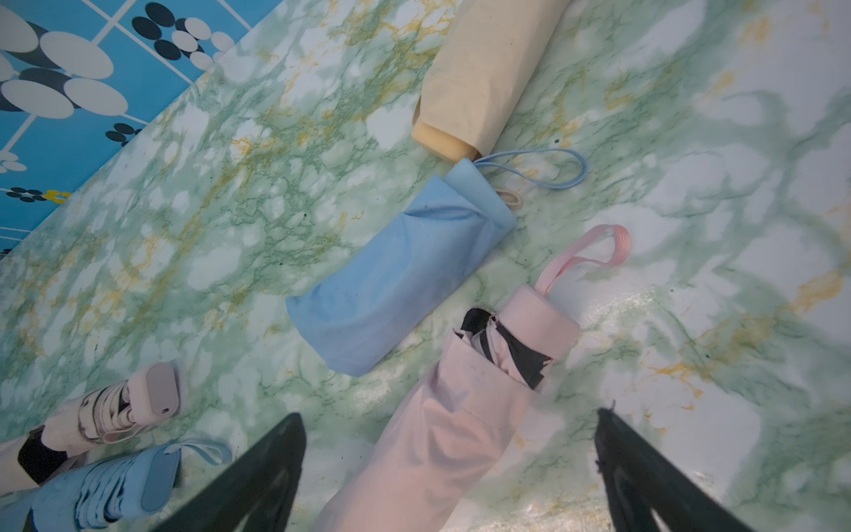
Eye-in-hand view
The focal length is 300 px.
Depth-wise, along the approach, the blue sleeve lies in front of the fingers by 3.9 in.
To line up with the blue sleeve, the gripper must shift left.
